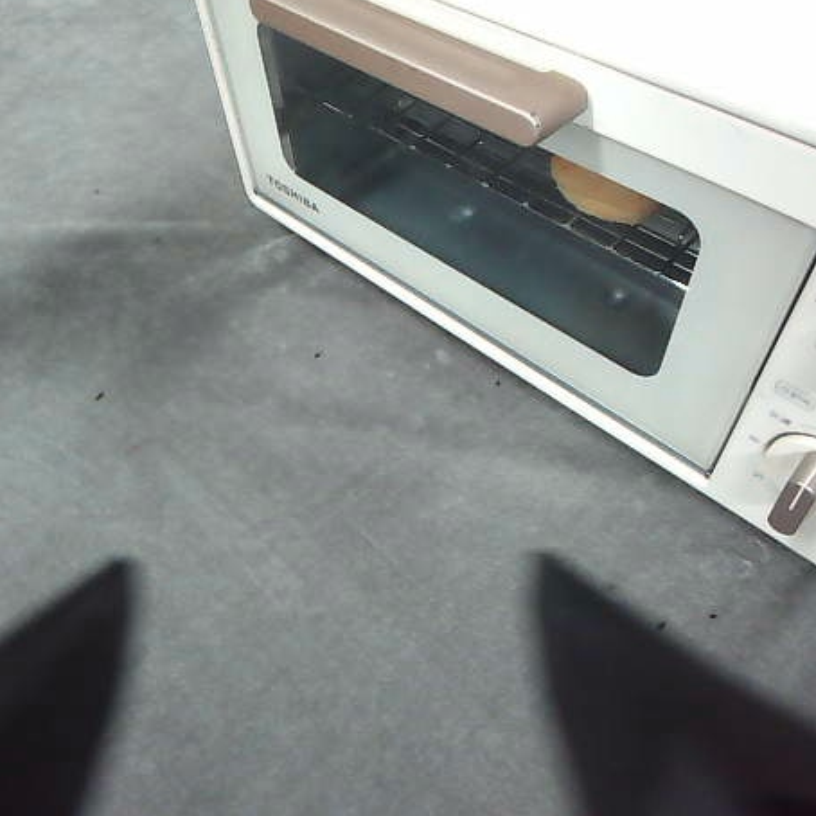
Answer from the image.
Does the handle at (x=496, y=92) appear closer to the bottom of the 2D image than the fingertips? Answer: no
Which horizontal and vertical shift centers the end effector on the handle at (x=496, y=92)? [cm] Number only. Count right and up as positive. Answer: (5.1, 6.6)
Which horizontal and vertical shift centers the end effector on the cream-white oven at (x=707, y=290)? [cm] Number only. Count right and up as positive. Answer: (12.8, 0.2)
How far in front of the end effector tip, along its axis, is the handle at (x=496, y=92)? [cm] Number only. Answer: 16.2
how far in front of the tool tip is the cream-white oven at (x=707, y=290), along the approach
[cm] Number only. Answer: 16.5
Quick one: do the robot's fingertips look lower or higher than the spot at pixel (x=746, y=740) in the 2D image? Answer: higher
